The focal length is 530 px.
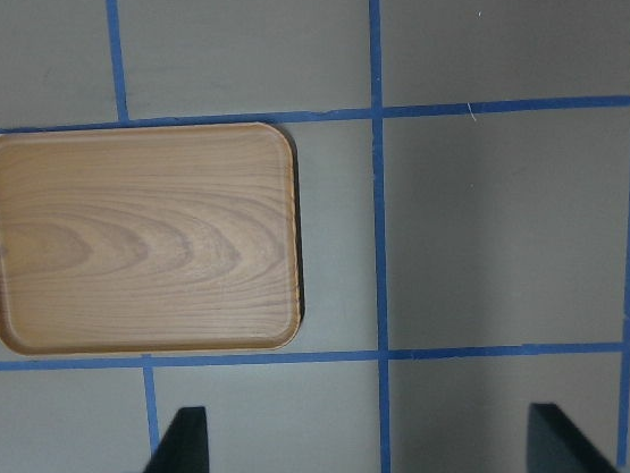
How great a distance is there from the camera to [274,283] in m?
0.526

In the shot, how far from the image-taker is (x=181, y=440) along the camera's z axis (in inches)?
5.06

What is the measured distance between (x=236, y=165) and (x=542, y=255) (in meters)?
0.310

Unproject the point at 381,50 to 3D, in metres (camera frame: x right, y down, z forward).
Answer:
(0.062, -0.174, 0.488)

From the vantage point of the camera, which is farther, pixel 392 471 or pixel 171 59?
pixel 392 471

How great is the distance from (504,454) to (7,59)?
633 millimetres

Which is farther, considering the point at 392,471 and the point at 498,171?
the point at 392,471

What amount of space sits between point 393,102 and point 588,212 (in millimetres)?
216

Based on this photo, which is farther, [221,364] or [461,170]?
[221,364]

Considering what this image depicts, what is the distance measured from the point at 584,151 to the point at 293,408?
38.4 centimetres

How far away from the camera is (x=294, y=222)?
1.673ft

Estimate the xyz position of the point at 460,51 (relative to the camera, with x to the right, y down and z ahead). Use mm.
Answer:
(135, -172, 485)

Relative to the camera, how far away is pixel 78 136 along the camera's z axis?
513mm

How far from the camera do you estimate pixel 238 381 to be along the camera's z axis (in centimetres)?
54.7

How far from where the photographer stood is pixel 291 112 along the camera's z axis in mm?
501

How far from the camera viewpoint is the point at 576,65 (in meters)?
0.481

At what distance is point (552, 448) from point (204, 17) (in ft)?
1.549

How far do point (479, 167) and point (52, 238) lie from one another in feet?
1.397

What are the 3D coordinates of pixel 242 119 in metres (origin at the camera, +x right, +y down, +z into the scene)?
(-0.070, -0.112, 0.504)

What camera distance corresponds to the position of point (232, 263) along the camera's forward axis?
0.525 metres

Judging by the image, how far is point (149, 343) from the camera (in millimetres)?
544
